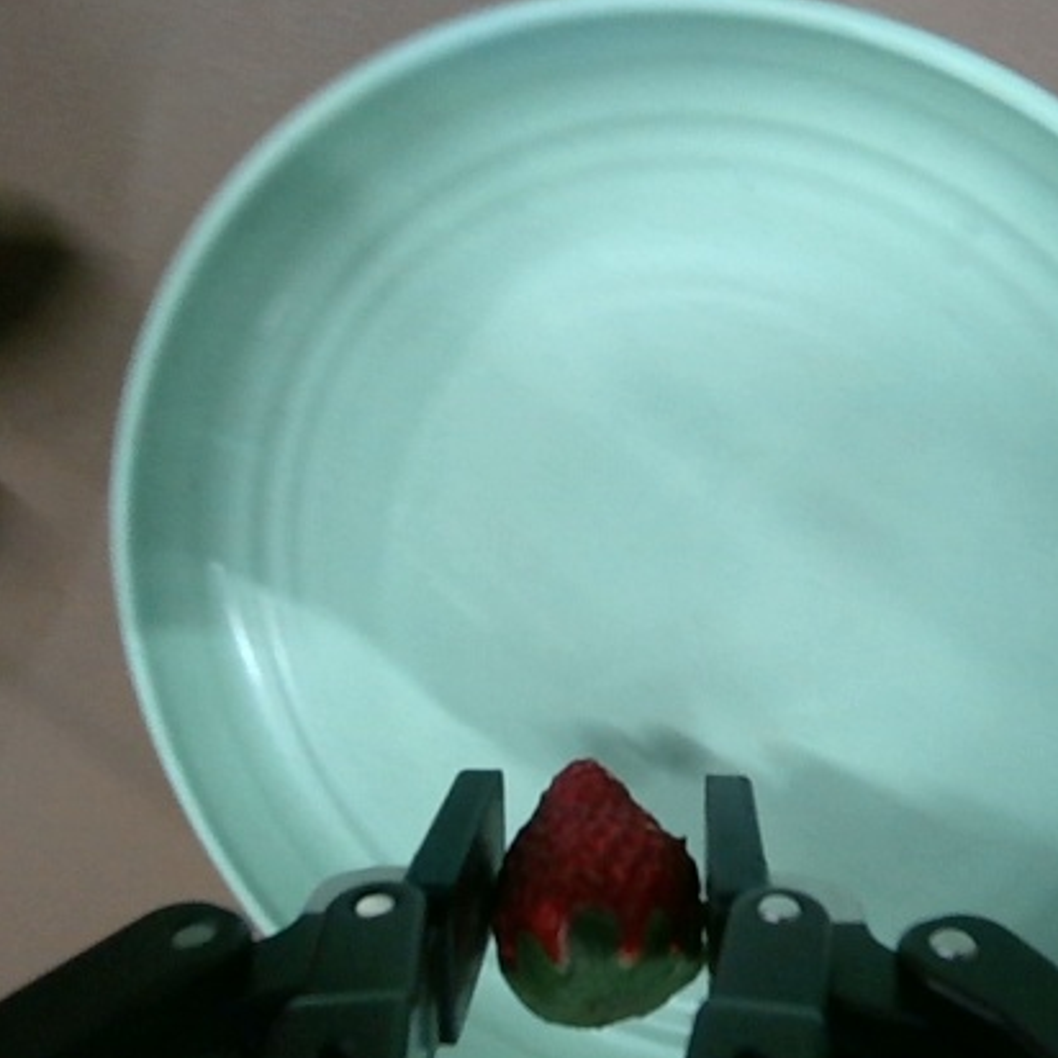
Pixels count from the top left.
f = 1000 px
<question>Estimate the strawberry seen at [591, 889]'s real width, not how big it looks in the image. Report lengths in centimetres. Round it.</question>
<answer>3cm</answer>
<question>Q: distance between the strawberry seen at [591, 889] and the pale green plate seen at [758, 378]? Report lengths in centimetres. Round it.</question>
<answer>8cm</answer>
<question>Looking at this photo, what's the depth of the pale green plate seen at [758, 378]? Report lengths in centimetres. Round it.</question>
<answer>16cm</answer>
